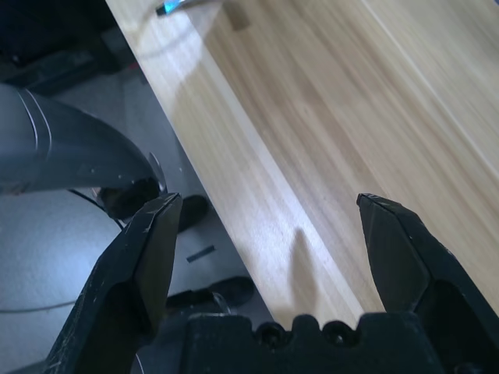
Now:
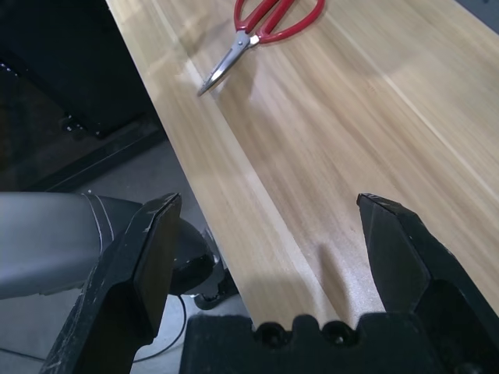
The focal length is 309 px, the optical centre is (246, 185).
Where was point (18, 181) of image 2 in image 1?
out of view
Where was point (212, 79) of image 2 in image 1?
out of view
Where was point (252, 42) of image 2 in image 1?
out of view
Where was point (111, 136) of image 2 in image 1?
[34, 65]
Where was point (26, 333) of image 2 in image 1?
out of view
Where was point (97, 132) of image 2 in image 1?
[15, 58]
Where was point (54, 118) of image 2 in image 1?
out of view
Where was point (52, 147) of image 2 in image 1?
out of view
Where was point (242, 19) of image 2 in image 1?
out of view
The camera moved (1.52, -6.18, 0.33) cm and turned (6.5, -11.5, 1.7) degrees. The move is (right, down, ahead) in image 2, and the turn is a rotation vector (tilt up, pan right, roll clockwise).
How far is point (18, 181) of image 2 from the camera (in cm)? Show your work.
Match in image 1: out of view, so can't triangulate
Depth by eye ≈ 106.2 cm
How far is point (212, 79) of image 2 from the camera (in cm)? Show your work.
Match in image 1: out of view, so can't triangulate
Depth by eye ≈ 29.3 cm
